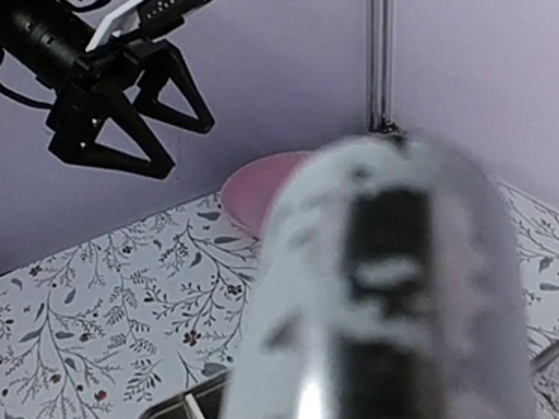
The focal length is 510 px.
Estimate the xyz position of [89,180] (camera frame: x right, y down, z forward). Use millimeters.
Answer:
(-262, -39, 673)

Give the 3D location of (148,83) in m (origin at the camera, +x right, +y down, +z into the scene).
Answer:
(-0.116, -0.108, 0.428)

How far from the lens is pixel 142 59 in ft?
1.246

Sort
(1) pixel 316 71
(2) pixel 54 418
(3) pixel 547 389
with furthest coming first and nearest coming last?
(1) pixel 316 71, (2) pixel 54 418, (3) pixel 547 389

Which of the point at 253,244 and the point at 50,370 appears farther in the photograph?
the point at 253,244

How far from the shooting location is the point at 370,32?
791 mm

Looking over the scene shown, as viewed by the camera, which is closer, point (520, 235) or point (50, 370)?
point (50, 370)

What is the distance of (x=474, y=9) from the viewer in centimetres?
61.9

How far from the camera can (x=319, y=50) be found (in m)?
0.766

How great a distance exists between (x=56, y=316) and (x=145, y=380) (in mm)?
152

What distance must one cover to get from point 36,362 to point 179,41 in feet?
1.407

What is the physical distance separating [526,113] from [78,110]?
0.535m

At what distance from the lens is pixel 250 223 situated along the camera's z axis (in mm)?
624

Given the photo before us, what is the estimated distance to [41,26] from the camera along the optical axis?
13.90 inches

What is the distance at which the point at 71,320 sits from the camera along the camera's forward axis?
512 mm

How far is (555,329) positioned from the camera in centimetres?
43.0

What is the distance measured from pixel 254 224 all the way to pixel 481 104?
1.166 ft

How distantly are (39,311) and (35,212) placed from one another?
0.571ft

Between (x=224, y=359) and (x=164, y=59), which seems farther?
(x=224, y=359)

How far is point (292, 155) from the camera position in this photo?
0.712m

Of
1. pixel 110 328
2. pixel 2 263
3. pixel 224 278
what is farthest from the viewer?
pixel 2 263

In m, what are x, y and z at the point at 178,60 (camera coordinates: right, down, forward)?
(-0.088, -0.124, 0.417)

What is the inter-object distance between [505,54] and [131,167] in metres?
0.499
